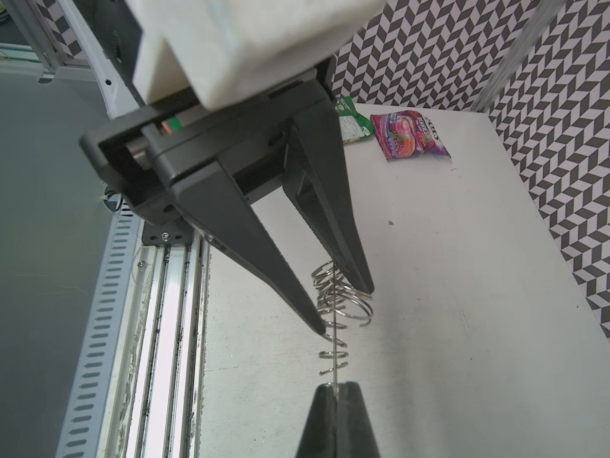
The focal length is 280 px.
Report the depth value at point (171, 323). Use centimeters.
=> 39.7 centimeters
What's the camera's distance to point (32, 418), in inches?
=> 13.1 inches
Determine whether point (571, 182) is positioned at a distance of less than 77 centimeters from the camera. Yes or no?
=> yes
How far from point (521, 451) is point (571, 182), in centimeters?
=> 47.8 centimeters
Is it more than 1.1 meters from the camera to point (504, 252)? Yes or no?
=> no
